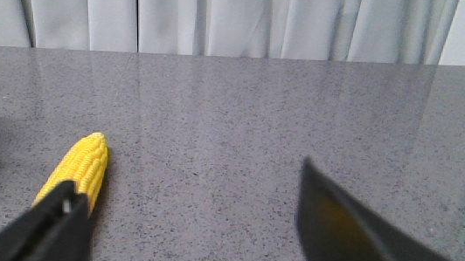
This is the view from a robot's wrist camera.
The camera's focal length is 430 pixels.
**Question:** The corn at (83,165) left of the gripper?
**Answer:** yes

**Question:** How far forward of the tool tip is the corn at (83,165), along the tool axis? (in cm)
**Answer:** Roughly 26.6 centimetres ahead of the tips.

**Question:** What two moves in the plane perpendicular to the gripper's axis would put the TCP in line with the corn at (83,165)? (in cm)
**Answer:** It's 10.1 centimetres to the left and 14.4 centimetres down.

